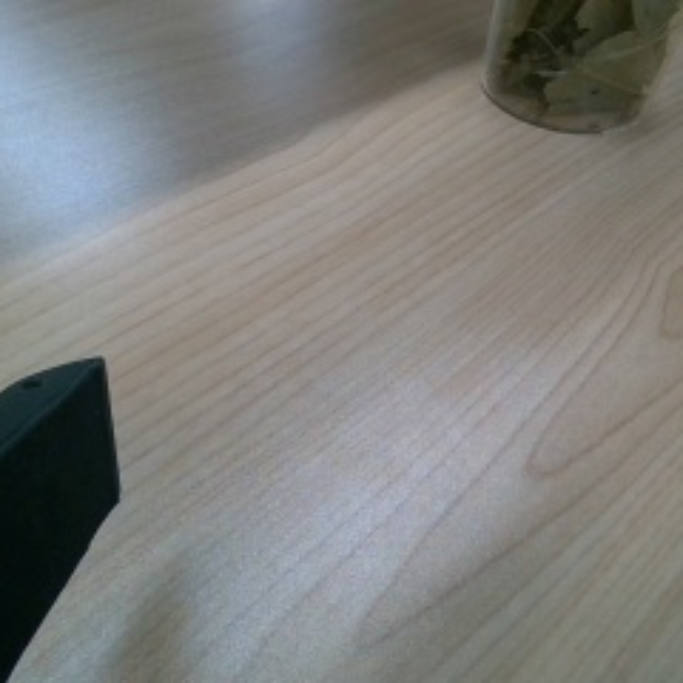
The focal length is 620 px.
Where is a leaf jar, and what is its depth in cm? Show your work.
Location: (581, 66)
Endpoints: (485, 66), (661, 66)
Size in the image = 661 - 485 = 176 px
True size: about 7.0 cm
Depth = focal length * true size / size in the image = 620 * 7.0 / 176 = 24.7 cm
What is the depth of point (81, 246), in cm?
19.6
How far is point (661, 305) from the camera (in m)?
0.19
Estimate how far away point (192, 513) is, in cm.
14.1
